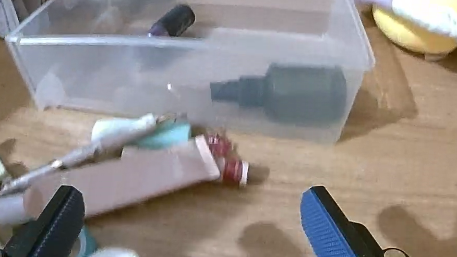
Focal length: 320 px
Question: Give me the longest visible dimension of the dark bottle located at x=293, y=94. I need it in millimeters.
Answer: I make the dark bottle located at x=293, y=94 about 87 millimeters.

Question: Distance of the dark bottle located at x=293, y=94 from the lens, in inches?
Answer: The dark bottle located at x=293, y=94 sits about 7.7 inches away.

